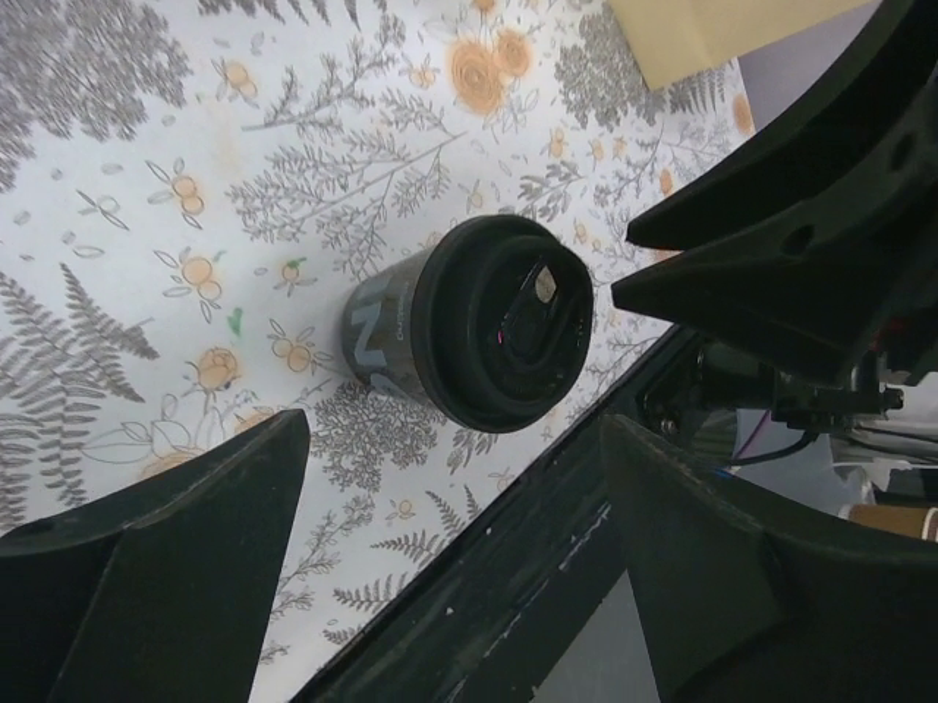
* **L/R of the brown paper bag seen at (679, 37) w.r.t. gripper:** Right
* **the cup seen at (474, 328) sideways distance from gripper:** Right by 0.7 centimetres
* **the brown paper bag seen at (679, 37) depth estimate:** 43.5 centimetres
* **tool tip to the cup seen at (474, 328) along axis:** 5.7 centimetres
